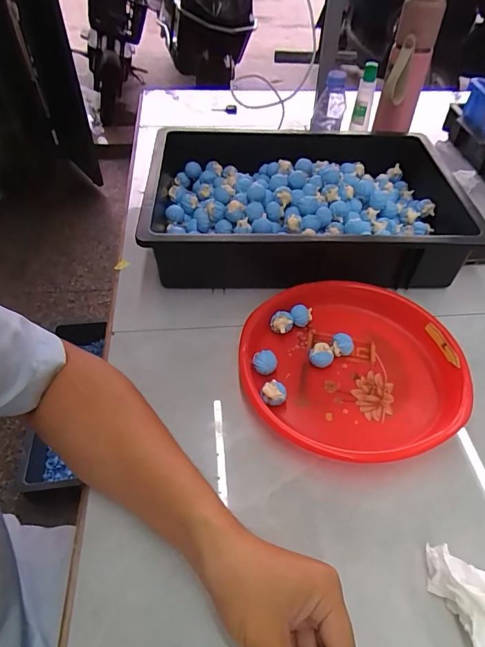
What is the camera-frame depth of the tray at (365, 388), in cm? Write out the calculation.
Opposite edges: (238, 374), (471, 374)
Actual size across the view ≈ 27.2 cm
Size in the image = 471 - 238 = 233 px
Focal length ≈ 410 px
Distance from the camera = focal length × actual size / size in the image = 410 × 27.2 / 233 = 47.9 cm
